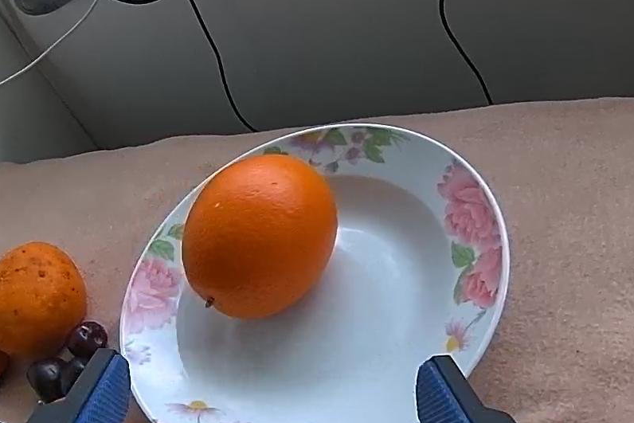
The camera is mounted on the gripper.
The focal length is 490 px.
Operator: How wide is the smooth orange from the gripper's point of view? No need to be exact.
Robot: 62 millimetres
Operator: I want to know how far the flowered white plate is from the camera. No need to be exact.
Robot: 184 millimetres
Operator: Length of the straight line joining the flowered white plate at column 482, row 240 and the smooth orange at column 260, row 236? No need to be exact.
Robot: 89 millimetres
